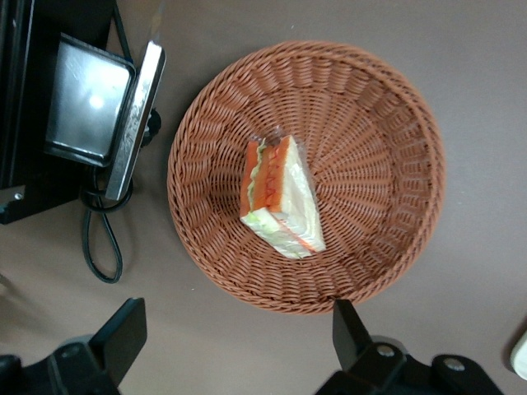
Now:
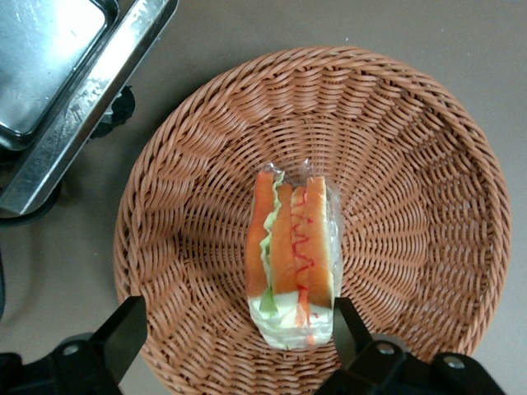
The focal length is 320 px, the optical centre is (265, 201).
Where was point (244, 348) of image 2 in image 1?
[272, 263]
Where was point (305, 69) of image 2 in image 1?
[257, 67]
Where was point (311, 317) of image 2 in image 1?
[282, 222]
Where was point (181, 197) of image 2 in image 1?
[204, 171]
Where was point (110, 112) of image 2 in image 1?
[147, 128]
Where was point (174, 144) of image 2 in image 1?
[188, 139]
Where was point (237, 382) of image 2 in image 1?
[269, 283]
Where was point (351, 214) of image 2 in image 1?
[322, 155]
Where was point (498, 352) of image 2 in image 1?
[477, 236]
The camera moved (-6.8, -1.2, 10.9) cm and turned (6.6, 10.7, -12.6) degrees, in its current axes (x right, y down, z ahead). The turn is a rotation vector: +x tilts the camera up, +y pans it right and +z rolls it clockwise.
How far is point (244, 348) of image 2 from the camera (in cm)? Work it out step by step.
Same point in image 1: (272, 263)
Lens distortion: small
Without the rotation = (272, 263) rotated by (-6.6, -10.7, 12.6) degrees = (193, 297)
Disparity in x = 193 - 244 = -51 px
Pixels from centre = 193 - 265 = -72 px
Depth = (focal length * move right - pixels from centre * move ahead) / disparity = (320 * (-6.8) - (-72) * 10.9) / (-51) = (-2176 - (-784.8)) / (-51) = -1391.2 / (-51) = 27.3 cm
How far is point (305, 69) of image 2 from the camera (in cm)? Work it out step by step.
Same point in image 1: (257, 67)
Lens distortion: small
Without the rotation = (257, 67) rotated by (-6.6, -10.7, 12.6) degrees = (223, 102)
Disparity in x = 223 - 305 = -82 px
Pixels from centre = 223 - 265 = -42 px
Depth = (focal length * move right - pixels from centre * move ahead) / disparity = (320 * (-6.8) - (-42) * 10.9) / (-82) = (-2176 - (-457.8)) / (-82) = -1718.2 / (-82) = 21.0 cm
